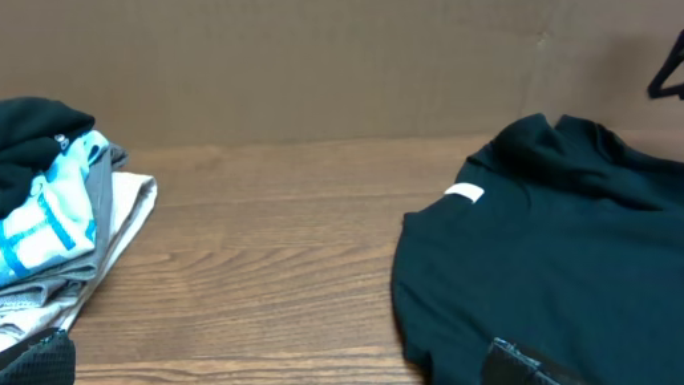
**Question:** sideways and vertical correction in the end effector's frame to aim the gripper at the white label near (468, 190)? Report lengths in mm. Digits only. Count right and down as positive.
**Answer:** (200, 123)

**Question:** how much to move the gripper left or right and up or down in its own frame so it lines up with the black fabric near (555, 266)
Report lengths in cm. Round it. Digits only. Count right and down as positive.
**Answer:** (23, 14)

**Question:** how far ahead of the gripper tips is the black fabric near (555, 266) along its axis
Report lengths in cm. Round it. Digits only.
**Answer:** 23

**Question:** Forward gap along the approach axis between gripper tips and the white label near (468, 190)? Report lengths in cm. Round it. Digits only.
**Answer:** 35

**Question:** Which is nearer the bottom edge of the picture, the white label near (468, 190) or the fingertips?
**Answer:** the fingertips

